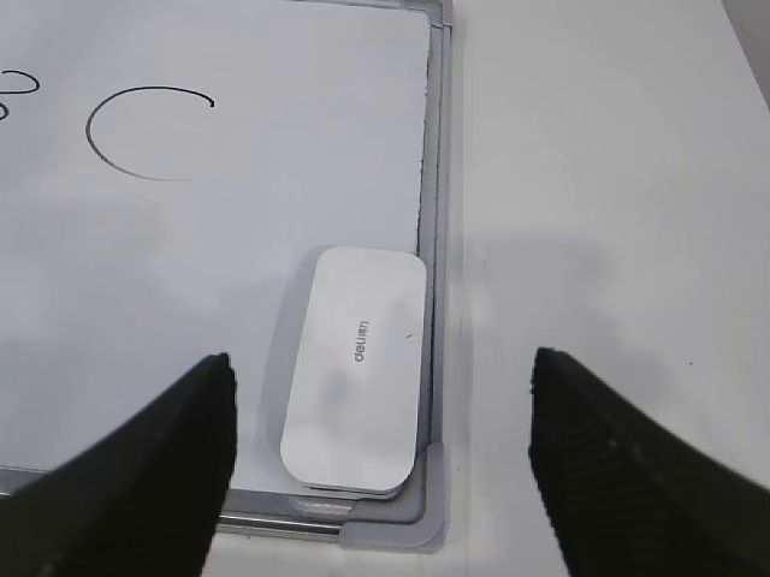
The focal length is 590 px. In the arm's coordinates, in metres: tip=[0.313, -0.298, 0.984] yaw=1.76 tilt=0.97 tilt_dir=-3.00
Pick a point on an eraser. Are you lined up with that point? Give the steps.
Eraser: at (356, 368)
Where the gripper would land if lowered straight down: (349, 520)
Offset right in the image ≈ 0.002 m
Offset up in the image ≈ 0.064 m
Image right, in the arm's axes = (cos(yaw), sin(yaw)) = (cos(1.76), sin(1.76)) = (-0.188, 0.982)
Image up, in the arm's axes = (-sin(yaw), cos(yaw)) = (-0.982, -0.188)
Move = offset right * image right + offset up * image up = 0.002 * (-0.188, 0.982) + 0.064 * (-0.982, -0.188) = (-0.063, -0.010) m
Target = tip + move = (0.313, -0.298) + (-0.063, -0.010) = (0.250, -0.308) m
Distance to move = sqrt((-0.063)^2 + (-0.010)^2) = 0.064 m
Lined up (within 0.02 m)? 0.064 >= 0.02, so no
